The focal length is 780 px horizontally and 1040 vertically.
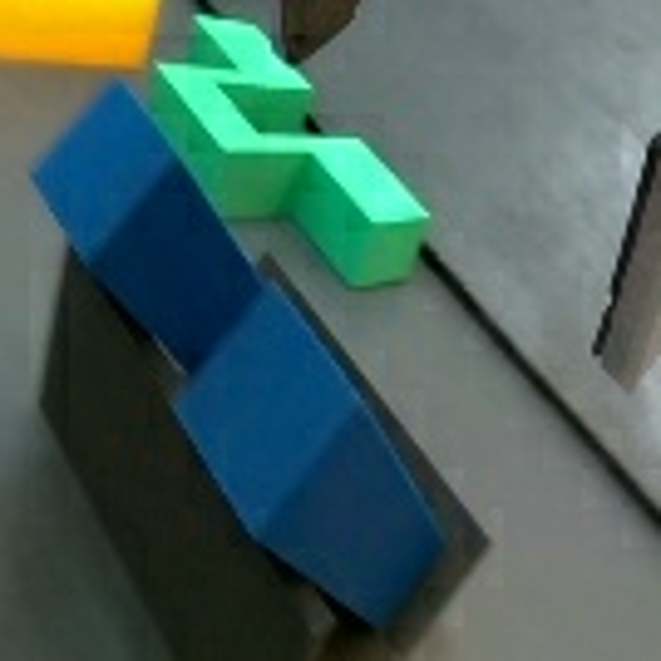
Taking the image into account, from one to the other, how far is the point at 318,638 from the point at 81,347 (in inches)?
4.05

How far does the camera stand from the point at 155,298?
0.692 ft

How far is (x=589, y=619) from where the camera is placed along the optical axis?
0.968 ft

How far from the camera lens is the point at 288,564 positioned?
186 mm

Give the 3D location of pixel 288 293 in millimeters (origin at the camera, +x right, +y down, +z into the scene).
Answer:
(-15, -10, 290)

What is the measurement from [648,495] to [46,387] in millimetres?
267

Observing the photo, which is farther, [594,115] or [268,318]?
[594,115]

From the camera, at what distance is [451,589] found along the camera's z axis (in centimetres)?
23.9

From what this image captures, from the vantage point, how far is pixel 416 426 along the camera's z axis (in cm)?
33.3

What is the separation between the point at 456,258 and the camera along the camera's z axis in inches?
16.87

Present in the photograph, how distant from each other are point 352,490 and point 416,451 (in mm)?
84

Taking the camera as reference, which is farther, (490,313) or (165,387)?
(490,313)

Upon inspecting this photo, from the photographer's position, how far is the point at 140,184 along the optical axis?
0.192m

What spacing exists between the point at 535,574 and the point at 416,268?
166 mm

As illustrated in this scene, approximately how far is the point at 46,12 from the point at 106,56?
39 millimetres

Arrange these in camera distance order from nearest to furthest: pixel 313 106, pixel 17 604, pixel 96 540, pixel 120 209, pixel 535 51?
pixel 120 209 < pixel 17 604 < pixel 96 540 < pixel 535 51 < pixel 313 106

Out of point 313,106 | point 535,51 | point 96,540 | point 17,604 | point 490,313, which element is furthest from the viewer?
point 313,106

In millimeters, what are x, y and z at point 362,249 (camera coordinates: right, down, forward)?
(17, -30, 378)

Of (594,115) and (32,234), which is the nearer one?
(32,234)

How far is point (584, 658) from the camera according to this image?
28.1 cm

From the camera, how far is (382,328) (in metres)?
0.375

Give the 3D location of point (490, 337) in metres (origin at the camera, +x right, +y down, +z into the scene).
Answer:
(0.087, 0.003, 0.412)

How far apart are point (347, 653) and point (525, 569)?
0.099 m
